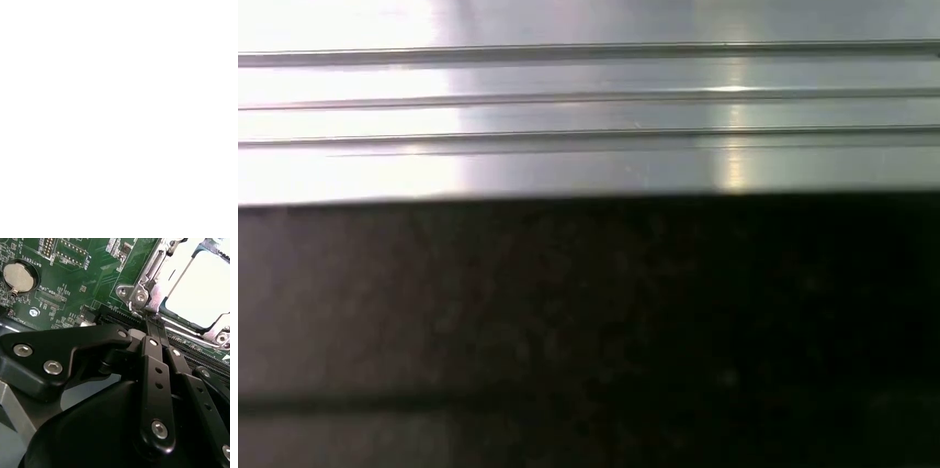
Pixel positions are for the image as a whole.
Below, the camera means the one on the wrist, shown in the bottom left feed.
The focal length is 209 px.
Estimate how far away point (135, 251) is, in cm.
13.1
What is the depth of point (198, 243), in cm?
12.0
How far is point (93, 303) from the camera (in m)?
0.152
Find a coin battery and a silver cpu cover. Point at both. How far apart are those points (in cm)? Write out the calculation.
Coin battery: pixel (19, 276), depth: about 13.7 cm
Silver cpu cover: pixel (175, 255), depth: about 12.5 cm
Offset in the image plane: about 10.1 cm
Depth offset = 13.7 - 12.5 = 1.2 cm
Total distance = sqrt(offset in the image plane^2 + depth offset^2) = sqrt(10.1^2 + 1.2^2) = 10.2 cm
